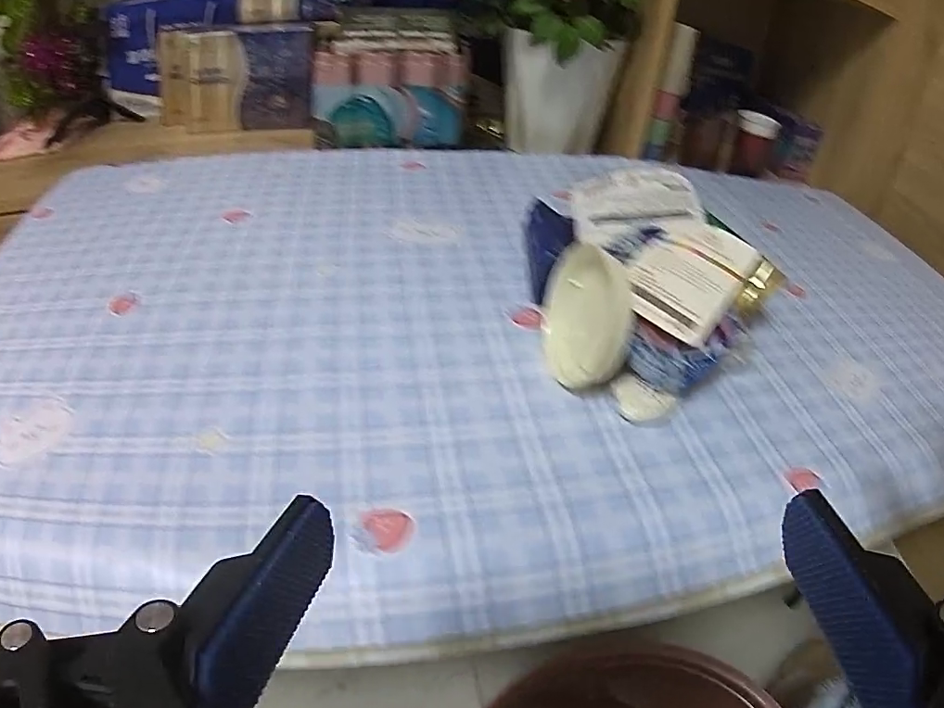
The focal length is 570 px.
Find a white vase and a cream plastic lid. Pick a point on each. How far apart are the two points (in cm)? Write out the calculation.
White vase: pixel (554, 105), depth ≈ 73.5 cm
Cream plastic lid: pixel (591, 314), depth ≈ 35.6 cm
Gap across the image ≈ 30.0 cm
Depth gap = 73.5 - 35.6 = 37.9 cm
Distance = √(gap across the image² + depth gap²) = √(30.0² + 37.9²) = 48.3 cm
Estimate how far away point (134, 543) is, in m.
0.216
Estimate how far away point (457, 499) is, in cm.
28.8
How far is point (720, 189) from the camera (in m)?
0.765
